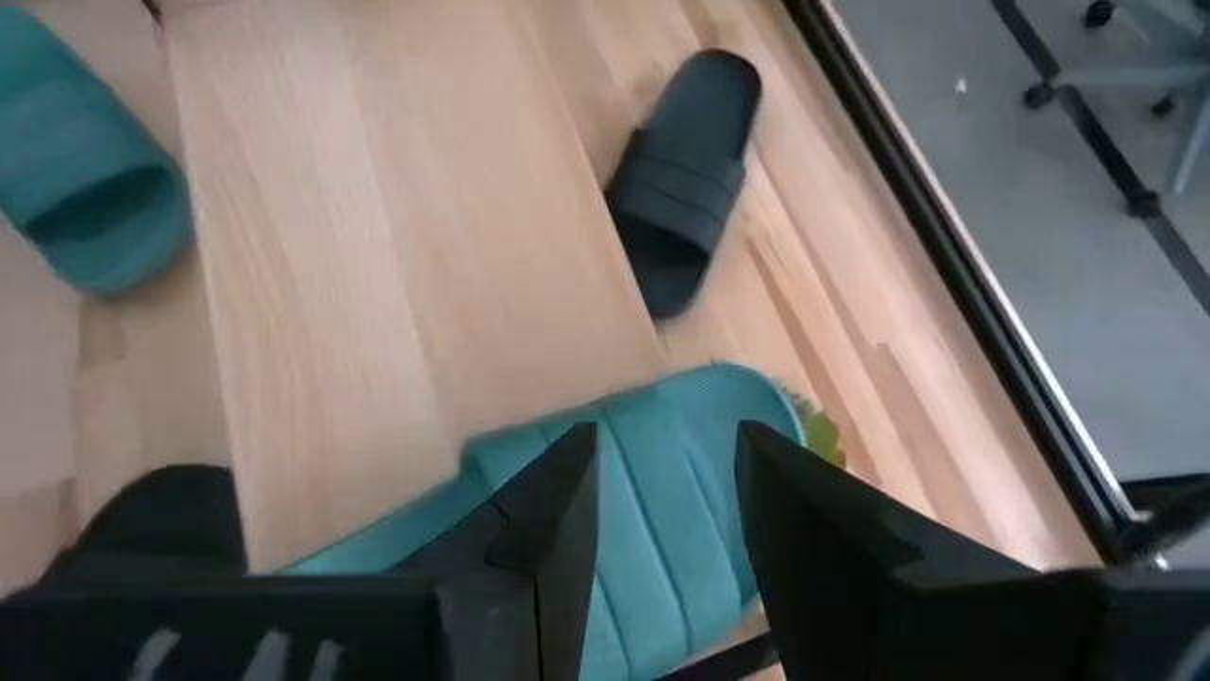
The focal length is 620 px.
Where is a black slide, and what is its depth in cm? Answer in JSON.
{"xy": [674, 188], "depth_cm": 43.2}
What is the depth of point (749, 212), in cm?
49.7
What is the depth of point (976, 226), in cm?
159.8
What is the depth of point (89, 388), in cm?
40.6
